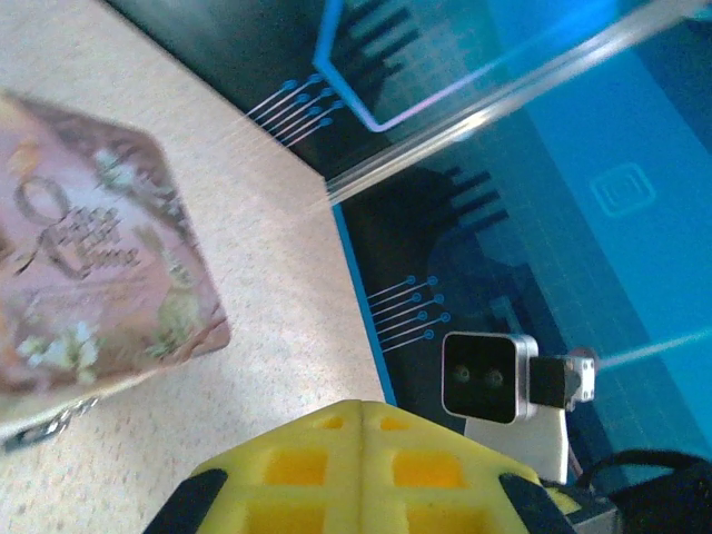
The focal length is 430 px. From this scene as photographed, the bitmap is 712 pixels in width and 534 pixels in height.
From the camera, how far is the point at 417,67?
2.399 feet

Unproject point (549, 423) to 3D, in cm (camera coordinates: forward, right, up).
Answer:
(19.4, 8.7, -7.1)

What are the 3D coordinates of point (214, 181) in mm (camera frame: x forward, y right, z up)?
(545, -179, 107)

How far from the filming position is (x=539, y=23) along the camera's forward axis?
71.1cm

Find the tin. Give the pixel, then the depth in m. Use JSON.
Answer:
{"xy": [89, 256], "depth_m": 0.245}

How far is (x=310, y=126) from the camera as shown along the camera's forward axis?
78.6cm

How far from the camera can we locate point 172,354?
268 mm

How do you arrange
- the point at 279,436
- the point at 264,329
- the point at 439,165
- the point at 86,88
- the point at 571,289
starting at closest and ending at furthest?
1. the point at 279,436
2. the point at 86,88
3. the point at 264,329
4. the point at 571,289
5. the point at 439,165

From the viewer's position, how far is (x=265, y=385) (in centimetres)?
47.0

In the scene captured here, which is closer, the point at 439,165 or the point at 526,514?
the point at 526,514

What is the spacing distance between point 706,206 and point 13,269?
0.81 meters

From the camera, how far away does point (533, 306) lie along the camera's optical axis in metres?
0.72

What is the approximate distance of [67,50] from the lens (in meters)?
0.41

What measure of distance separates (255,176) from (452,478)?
0.62 m

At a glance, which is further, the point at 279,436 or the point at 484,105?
the point at 484,105

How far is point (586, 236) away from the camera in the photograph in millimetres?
706

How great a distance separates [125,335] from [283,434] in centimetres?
20.8

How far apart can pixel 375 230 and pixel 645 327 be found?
0.50 meters
